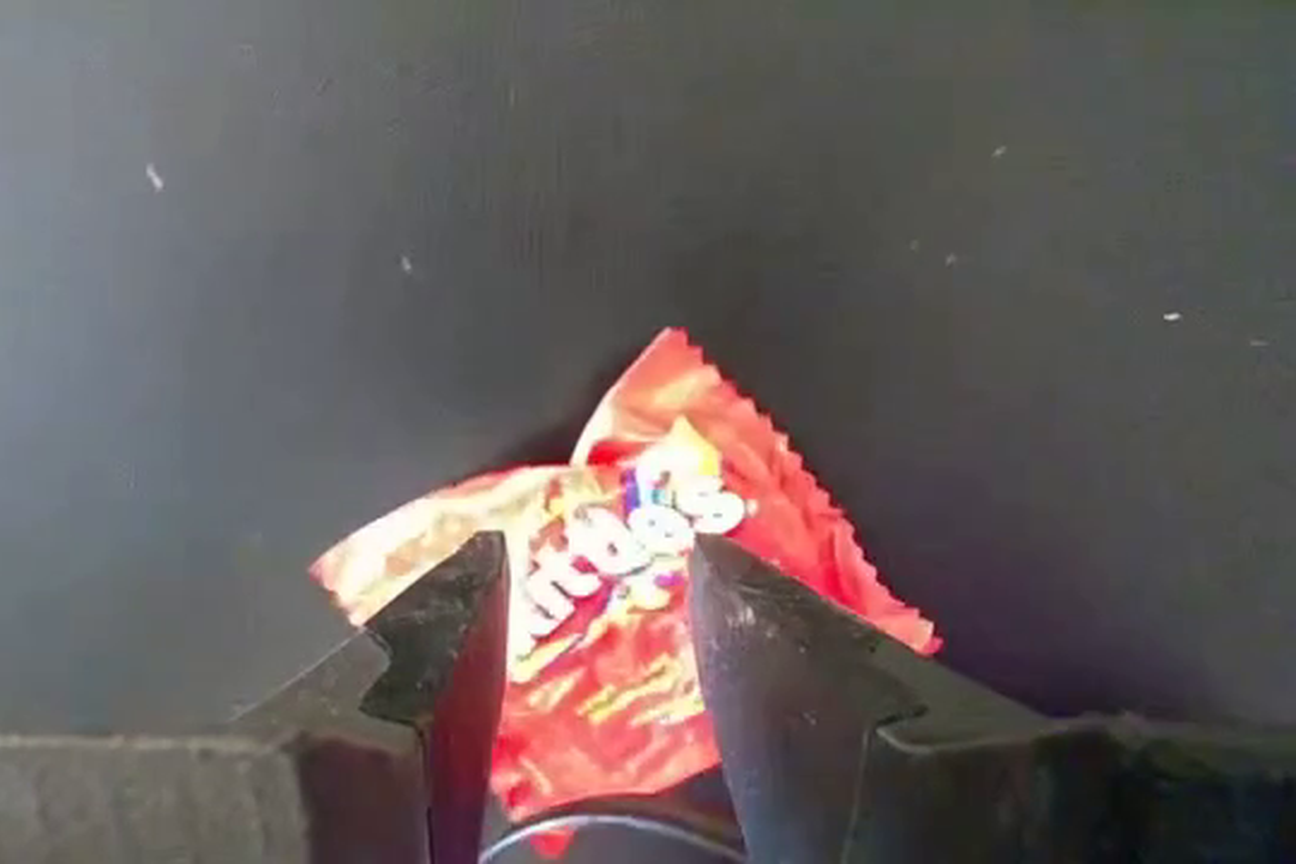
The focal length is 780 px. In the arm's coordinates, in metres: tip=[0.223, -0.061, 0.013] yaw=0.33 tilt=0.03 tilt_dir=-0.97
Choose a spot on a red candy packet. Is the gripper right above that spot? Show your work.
Red candy packet: at (687, 469)
Spot straight below the gripper: (598, 525)
Error right in the image ≈ 0.015 m
Error up in the image ≈ 0.009 m
Image right, in the arm's axes = (cos(yaw), sin(yaw)) = (cos(0.33), sin(0.33)) = (0.946, 0.324)
Image up, in the arm's axes = (-sin(yaw), cos(yaw)) = (-0.324, 0.946)
Move = error right × image right + error up × image up = 0.015 × (0.946, 0.324) + 0.009 × (-0.324, 0.946) = (0.011, 0.013) m
Target = tip + move = (0.223, -0.061) + (0.011, 0.013) = (0.234, -0.048) m
Length of the move = √(0.011² + 0.013²) = 0.017 m
Lined up (within 0.02 m)? 0.017 < 0.02, so yes
